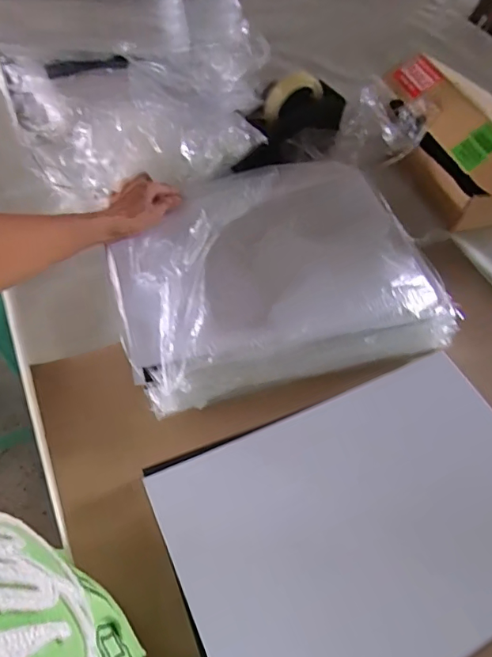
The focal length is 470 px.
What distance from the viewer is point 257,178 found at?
672 mm

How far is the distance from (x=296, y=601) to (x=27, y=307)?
44.3 centimetres

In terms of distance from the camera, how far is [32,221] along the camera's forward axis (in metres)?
0.43

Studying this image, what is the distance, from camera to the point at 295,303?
0.56 metres

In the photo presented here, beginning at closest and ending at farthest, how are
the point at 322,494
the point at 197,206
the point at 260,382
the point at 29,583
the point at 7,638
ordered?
the point at 7,638
the point at 29,583
the point at 322,494
the point at 260,382
the point at 197,206

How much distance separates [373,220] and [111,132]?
381 mm

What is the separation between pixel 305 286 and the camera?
22.62 inches

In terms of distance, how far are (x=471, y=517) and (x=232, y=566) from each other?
0.24 m

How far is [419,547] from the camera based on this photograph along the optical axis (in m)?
0.46

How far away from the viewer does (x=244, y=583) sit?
1.463 ft

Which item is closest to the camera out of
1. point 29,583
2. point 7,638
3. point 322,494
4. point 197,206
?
point 7,638

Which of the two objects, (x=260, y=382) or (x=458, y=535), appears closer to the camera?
(x=458, y=535)

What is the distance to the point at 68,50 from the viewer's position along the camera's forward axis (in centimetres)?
66.7

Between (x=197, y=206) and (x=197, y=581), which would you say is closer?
(x=197, y=581)

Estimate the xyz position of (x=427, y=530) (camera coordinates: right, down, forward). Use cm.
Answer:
(18.0, 20.0, 47.0)

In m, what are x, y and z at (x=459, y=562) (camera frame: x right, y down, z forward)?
(0.203, 0.223, 0.452)

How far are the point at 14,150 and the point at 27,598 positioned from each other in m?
0.81

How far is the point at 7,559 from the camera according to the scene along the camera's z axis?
0.644 ft

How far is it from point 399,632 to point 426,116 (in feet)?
2.27

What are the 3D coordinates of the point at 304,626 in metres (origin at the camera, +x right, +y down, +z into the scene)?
(0.052, 0.268, 0.428)

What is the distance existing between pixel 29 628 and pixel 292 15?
4.757ft

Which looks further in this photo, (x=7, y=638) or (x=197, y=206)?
(x=197, y=206)

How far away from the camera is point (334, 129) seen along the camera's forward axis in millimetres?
783
